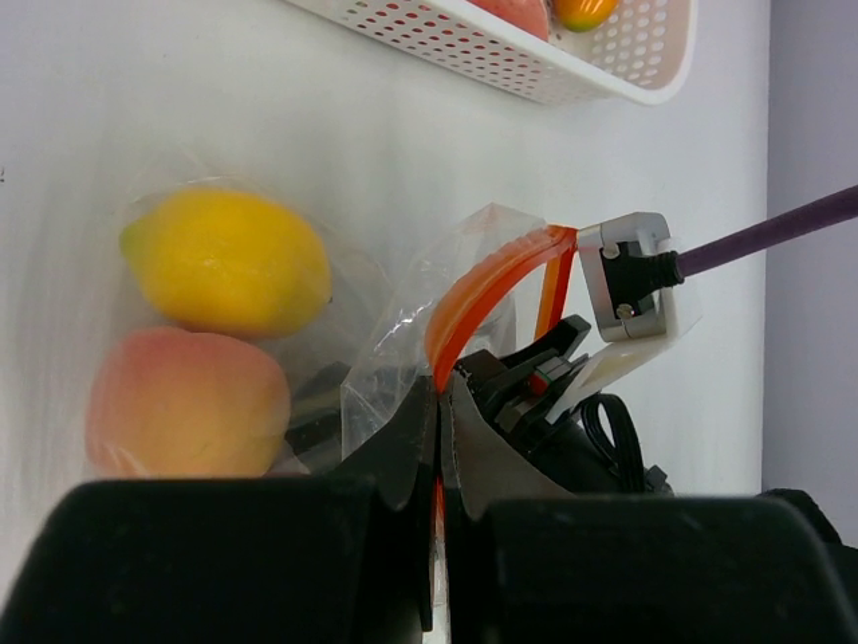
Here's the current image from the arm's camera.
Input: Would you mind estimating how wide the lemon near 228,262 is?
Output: 2.4in
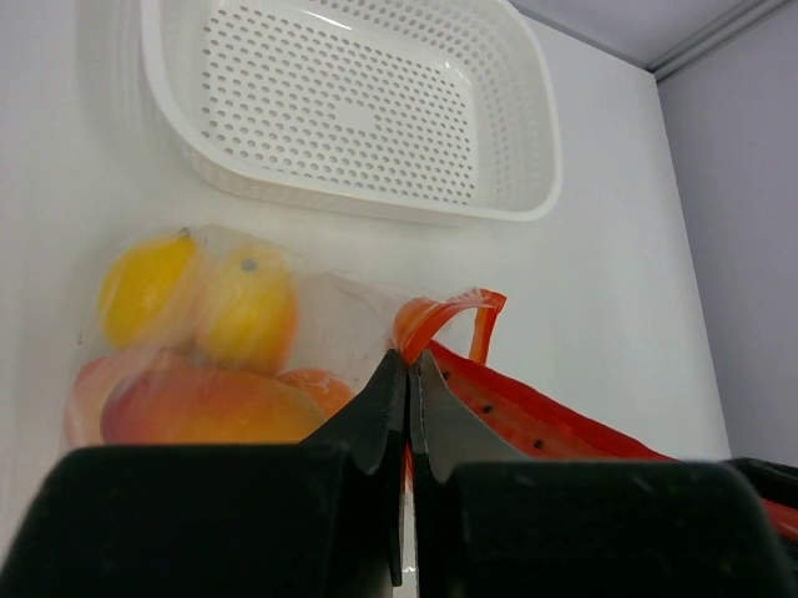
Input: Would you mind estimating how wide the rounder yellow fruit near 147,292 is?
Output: 2.2in
